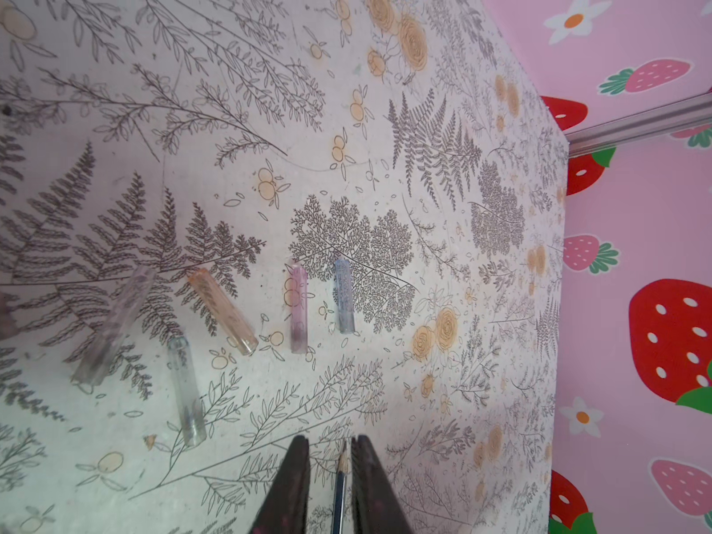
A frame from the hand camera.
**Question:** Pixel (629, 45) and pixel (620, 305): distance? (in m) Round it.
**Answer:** 0.36 meters

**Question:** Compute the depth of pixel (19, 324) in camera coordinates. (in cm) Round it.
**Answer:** 10 centimeters

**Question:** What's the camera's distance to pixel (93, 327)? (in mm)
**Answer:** 109 millimeters

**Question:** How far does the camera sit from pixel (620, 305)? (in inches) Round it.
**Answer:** 21 inches

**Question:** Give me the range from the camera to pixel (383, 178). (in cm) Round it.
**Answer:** 23 centimeters

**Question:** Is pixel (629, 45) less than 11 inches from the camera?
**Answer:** nope

